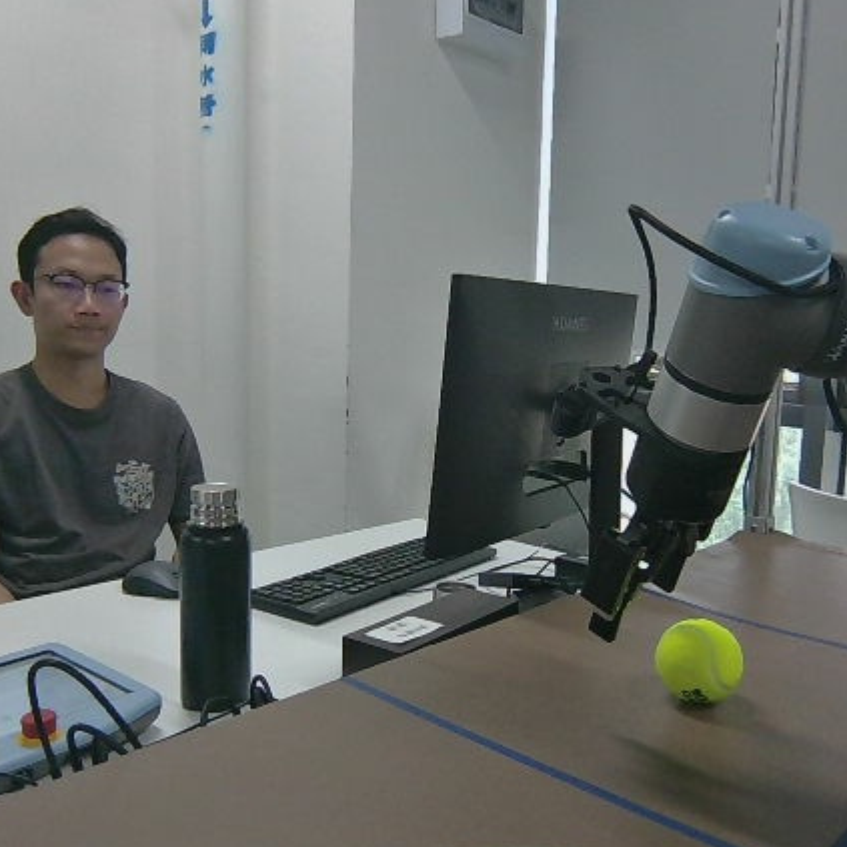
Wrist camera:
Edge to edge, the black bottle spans 66 millimeters.
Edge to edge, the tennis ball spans 68 millimeters.
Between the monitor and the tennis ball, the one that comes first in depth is the tennis ball.
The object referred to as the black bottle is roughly 226 millimeters long.
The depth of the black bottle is 915 millimeters.
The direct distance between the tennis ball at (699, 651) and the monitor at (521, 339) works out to 487 millimeters.
